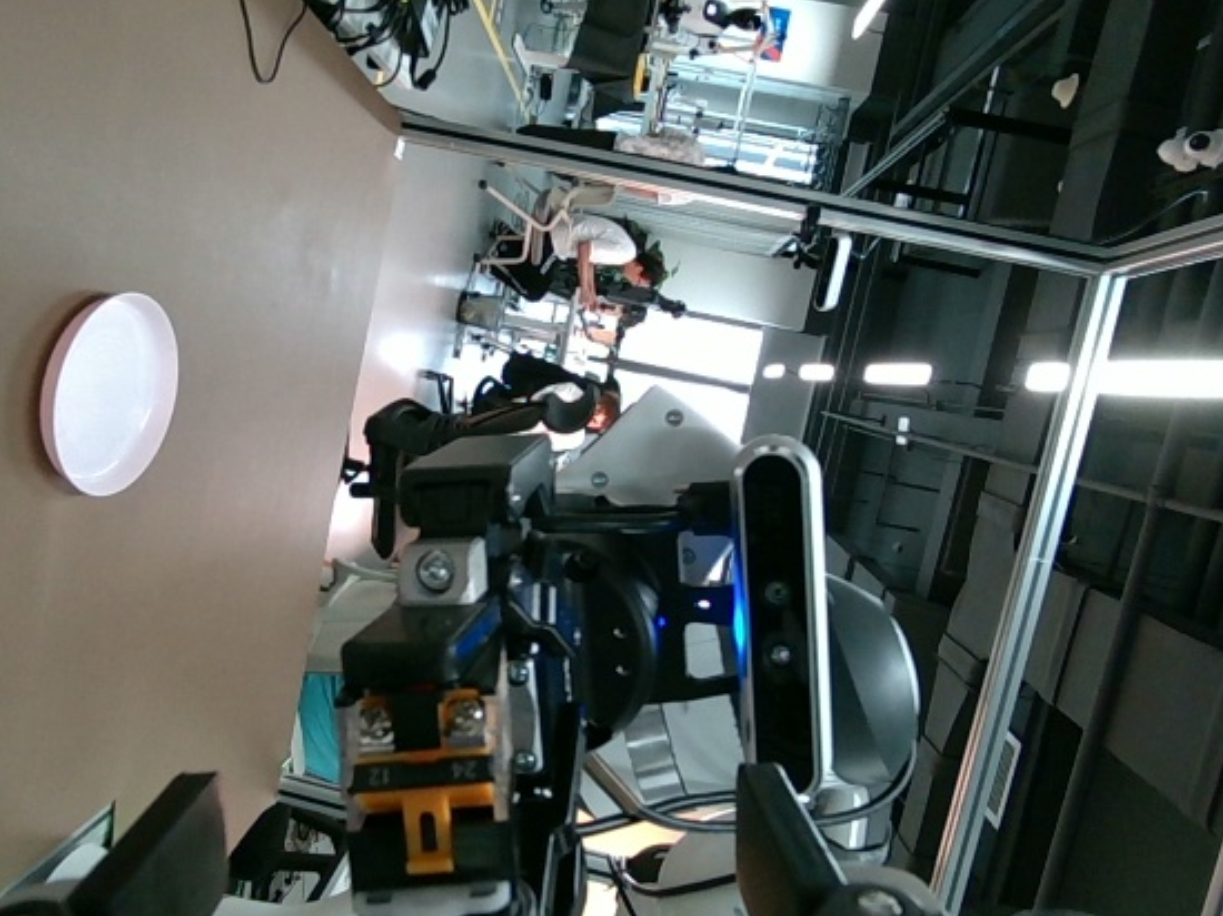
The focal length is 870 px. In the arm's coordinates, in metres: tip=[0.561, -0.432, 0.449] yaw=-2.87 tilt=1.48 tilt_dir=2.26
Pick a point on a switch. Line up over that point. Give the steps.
Switch: at (419, 792)
Spot straight below the gripper: left of the image
Offset right in the image ≈ -0.007 m (measured parallel to the ground, though from here the point appears right of the landing spot)
Offset up in the image ≈ -0.027 m
Image right, in the arm's axes = (cos(yaw), sin(yaw)) = (cos(-2.87), sin(-2.87)) = (-0.963, -0.268)
Image up, in the arm's axes = (-sin(yaw), cos(yaw)) = (0.268, -0.963)
Move = offset right * image right + offset up * image up = -0.007 * (-0.963, -0.268) + (-0.027) * (0.268, -0.963) = (0.000, 0.028) m
Target = tip + move = (0.561, -0.432) + (0.000, 0.028) = (0.561, -0.404) m
Length of the move = sqrt(0.000^2 + 0.028^2) = 0.028 m
Already lined up (within 0.02 m)? 0.028 >= 0.02, so no
